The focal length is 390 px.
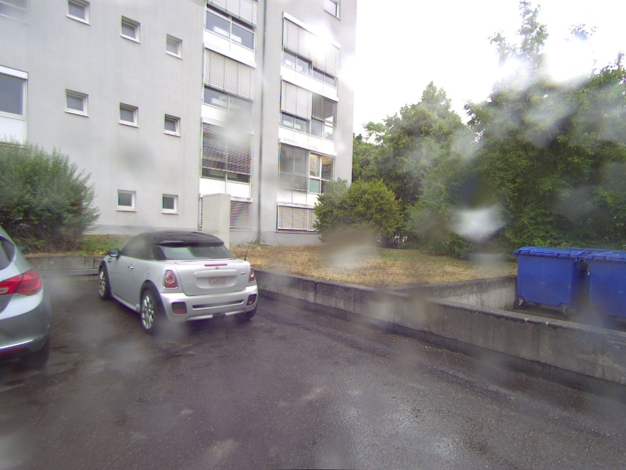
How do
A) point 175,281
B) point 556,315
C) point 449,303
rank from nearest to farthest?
point 175,281 < point 449,303 < point 556,315

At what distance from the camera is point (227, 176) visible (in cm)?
1810

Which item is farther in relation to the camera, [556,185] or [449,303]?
[556,185]

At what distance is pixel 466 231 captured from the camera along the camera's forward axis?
44.7 ft

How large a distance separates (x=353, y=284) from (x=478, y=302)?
10.1 ft

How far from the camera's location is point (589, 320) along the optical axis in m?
7.22

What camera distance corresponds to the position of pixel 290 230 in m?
20.6

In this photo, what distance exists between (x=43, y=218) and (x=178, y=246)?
5.48 metres

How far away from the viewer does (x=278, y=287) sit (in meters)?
7.25

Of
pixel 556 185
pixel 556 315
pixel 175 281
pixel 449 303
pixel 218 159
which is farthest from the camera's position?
pixel 218 159

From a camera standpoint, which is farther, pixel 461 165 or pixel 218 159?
pixel 218 159

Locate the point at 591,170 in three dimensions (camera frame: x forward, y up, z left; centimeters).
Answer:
(1217, 197, -884)

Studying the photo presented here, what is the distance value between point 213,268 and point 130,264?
3.61ft

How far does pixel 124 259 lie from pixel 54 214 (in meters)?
4.47

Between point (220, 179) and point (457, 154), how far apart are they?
33.1 feet

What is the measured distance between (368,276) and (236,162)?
1227 centimetres

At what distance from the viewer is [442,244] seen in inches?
554

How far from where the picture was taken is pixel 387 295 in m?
5.22

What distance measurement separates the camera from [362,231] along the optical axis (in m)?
16.9

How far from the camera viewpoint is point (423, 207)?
1400 cm

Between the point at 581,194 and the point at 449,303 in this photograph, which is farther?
the point at 581,194

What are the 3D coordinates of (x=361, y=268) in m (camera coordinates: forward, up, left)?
(8.61, -0.71, -1.08)

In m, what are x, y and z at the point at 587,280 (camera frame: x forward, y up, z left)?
(7.34, -0.84, -5.25)
